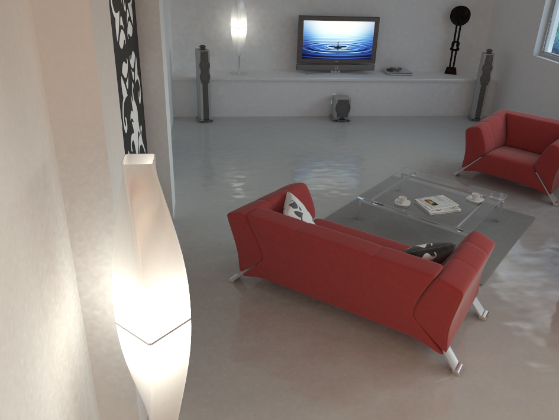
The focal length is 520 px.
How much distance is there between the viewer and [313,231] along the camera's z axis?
12.0 ft

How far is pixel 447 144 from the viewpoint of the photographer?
7.80 meters

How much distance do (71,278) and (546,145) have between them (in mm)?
5913

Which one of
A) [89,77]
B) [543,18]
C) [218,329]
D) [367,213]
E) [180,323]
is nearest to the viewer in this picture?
[89,77]

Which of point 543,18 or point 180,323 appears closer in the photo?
point 180,323

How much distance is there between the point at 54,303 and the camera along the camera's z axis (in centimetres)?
203

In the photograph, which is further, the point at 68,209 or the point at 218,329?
the point at 218,329

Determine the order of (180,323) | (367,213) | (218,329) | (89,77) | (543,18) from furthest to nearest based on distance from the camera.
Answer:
(543,18) > (367,213) > (218,329) > (180,323) > (89,77)

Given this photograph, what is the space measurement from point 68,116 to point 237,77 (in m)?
6.64

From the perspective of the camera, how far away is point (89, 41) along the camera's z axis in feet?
6.34

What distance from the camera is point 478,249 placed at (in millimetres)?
3623

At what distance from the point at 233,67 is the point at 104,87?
7158mm

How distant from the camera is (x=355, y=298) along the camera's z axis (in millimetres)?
3666

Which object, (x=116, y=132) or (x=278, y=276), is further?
(x=278, y=276)

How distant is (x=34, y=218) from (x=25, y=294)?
271 mm

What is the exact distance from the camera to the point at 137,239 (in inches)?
76.2

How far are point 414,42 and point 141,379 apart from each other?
27.5 feet

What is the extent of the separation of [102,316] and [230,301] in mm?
1740

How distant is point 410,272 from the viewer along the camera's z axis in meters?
3.26

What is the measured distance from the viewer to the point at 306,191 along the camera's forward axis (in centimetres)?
455

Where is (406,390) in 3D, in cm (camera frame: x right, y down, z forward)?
(81, 115, 333)

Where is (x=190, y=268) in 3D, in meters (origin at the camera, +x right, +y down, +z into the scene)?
(-0.77, 0.50, 4.55)

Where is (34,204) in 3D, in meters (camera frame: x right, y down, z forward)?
(-0.86, -0.02, 1.84)
